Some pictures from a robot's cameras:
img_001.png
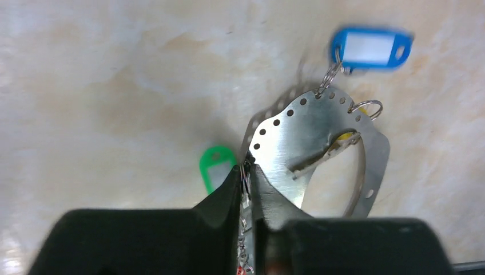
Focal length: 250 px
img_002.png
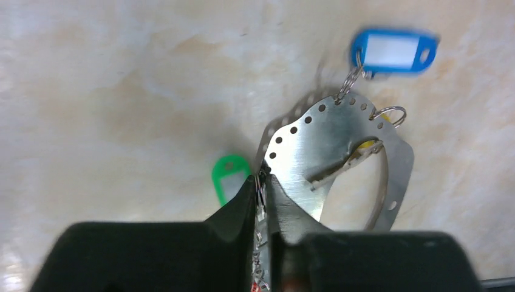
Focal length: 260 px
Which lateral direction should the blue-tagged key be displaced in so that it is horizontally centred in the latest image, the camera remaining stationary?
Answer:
Left.
